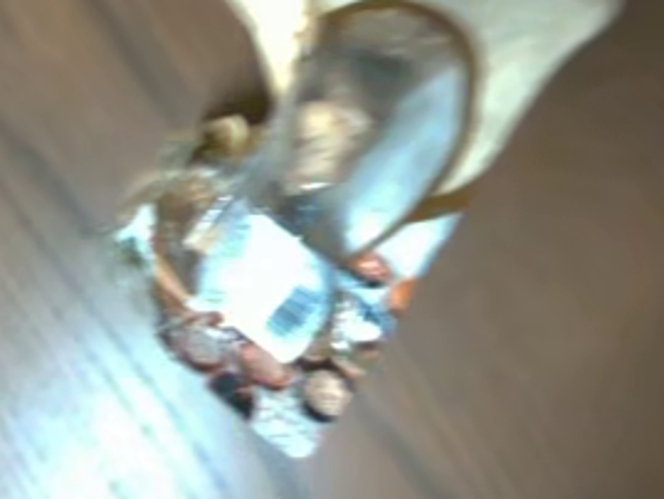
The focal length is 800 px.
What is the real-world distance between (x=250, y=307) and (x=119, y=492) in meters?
0.110

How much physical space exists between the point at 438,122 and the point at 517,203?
0.159 feet

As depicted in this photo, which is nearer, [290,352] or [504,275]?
[290,352]

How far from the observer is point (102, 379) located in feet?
1.072

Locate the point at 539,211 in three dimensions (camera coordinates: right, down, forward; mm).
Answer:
(73, -15, 316)

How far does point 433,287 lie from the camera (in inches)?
12.57

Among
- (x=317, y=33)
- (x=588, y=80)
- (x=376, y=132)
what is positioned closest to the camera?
(x=317, y=33)

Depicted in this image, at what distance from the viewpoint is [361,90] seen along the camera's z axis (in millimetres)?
271

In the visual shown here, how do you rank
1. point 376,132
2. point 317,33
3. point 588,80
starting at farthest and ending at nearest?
1. point 588,80
2. point 376,132
3. point 317,33

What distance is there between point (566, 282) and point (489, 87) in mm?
79

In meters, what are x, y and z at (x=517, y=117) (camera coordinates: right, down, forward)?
(0.066, -0.049, 0.313)

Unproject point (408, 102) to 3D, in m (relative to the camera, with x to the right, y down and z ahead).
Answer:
(0.025, -0.050, 0.282)

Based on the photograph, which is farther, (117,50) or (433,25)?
(117,50)

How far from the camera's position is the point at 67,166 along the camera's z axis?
0.318 metres

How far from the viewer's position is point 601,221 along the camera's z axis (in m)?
0.316

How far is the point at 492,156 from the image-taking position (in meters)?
0.314

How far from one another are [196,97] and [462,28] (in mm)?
104

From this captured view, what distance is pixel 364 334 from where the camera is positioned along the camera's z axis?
0.299 meters

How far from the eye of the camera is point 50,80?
31.4 cm

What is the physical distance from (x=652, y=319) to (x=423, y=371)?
0.269 feet

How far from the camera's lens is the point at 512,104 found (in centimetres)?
29.6

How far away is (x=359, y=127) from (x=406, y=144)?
2.1 centimetres

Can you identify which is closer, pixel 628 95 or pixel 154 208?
pixel 154 208
